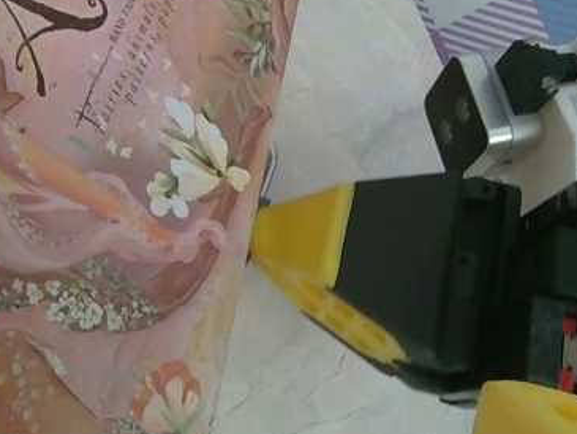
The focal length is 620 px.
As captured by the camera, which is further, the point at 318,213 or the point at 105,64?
the point at 318,213

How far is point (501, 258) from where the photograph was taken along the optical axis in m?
0.20

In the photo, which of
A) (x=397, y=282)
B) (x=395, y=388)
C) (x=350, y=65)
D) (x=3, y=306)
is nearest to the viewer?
(x=3, y=306)

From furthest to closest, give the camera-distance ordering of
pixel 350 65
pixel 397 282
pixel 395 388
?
pixel 350 65, pixel 395 388, pixel 397 282

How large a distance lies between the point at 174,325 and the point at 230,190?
0.140 feet

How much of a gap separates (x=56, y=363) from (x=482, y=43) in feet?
1.90

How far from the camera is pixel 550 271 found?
0.571 feet

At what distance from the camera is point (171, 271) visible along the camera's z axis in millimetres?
147

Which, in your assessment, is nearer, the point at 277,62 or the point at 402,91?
the point at 277,62

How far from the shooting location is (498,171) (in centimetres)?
25.0

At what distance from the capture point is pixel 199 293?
0.15m

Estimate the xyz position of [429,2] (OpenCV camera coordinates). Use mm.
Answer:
(140, -215, 627)

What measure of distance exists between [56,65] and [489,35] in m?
0.55

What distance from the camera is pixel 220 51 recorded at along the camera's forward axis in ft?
0.60

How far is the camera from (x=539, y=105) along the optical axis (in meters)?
0.23

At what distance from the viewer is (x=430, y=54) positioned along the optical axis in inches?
21.78

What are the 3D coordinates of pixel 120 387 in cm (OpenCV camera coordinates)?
(-3.5, 3.6, 12.9)

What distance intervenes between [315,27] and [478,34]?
263mm

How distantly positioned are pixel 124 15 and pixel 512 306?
0.14 m

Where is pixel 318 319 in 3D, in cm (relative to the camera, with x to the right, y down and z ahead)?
(1.0, 3.7, 22.9)

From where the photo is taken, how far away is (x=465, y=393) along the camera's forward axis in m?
0.20

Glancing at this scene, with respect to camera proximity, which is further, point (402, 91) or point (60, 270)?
point (402, 91)

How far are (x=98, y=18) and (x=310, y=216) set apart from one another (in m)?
0.09
